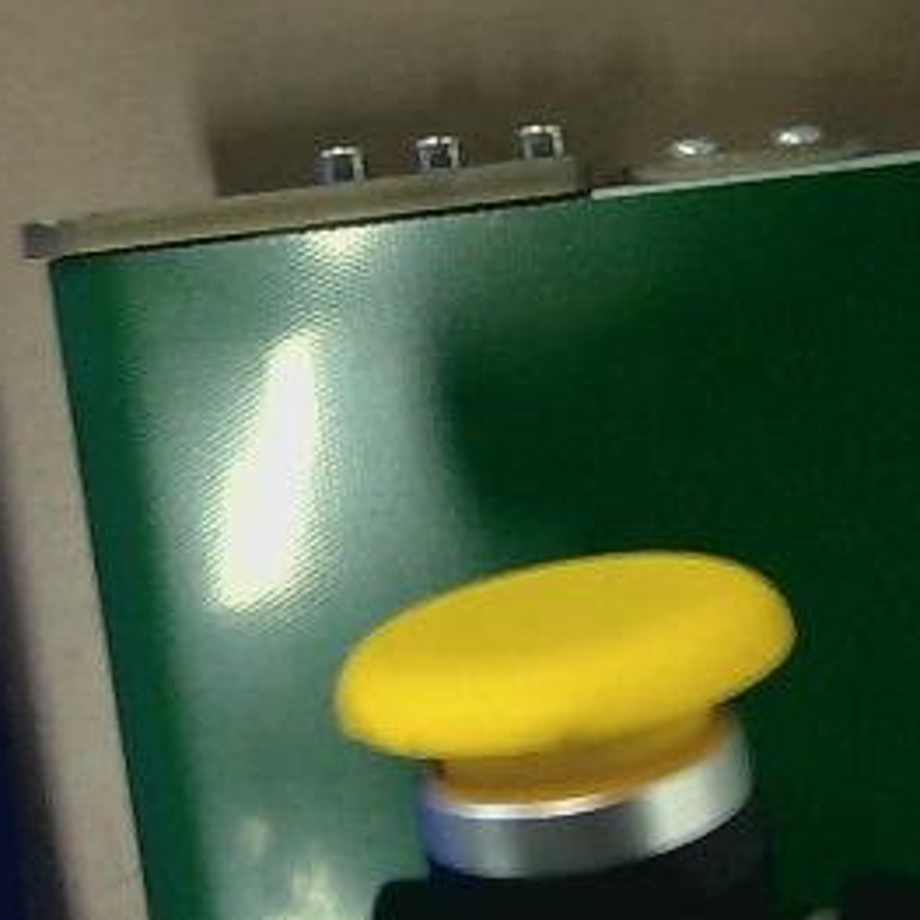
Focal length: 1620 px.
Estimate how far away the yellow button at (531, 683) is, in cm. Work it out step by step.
Actual size ≈ 4.2 cm
Edges: (340, 721), (793, 631)
Size in the image = √((793 - 340)² + (721 - 631)²) = 462 px
Depth = focal length × actual size / size in the image = 1620 × 4.2 / 462 = 14.7 cm
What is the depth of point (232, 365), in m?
0.23
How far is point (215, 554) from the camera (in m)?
0.23
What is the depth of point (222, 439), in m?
0.23
